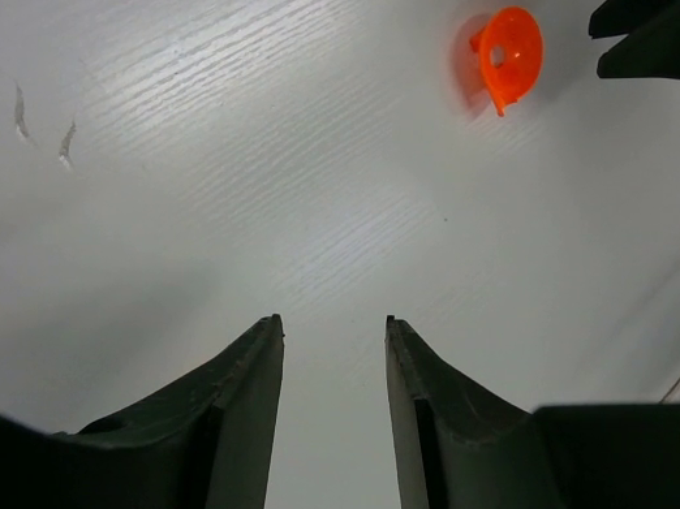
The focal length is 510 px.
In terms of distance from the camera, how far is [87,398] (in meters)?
0.218

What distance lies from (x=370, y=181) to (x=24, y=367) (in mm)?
176

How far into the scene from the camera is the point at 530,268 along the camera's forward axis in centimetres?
34.7

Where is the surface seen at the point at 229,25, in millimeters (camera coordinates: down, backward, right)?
(-95, -215, -46)

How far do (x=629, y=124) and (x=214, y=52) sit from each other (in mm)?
309

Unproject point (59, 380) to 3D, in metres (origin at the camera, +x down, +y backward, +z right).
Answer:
(0.052, -0.211, -0.116)

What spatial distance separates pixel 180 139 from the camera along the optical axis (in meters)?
0.215

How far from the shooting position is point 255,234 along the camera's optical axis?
24.1cm

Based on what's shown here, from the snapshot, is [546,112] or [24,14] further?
[546,112]

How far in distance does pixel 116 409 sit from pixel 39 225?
86mm

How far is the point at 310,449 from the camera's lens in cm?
28.5

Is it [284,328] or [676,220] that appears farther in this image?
[676,220]

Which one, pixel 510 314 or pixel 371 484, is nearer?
pixel 371 484

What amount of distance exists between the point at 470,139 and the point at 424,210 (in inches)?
1.99

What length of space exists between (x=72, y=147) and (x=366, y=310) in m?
0.162

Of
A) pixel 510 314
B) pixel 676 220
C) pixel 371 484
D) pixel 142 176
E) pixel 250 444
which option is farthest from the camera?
pixel 676 220

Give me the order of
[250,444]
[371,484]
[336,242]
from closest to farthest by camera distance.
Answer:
[250,444]
[336,242]
[371,484]

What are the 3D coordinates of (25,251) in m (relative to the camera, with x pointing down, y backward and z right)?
(-0.001, -0.195, -0.119)

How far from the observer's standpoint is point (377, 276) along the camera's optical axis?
0.926ft

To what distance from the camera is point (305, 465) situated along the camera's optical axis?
0.285m

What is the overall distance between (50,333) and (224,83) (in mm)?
125

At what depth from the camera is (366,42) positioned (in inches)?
9.79

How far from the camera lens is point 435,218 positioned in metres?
0.294
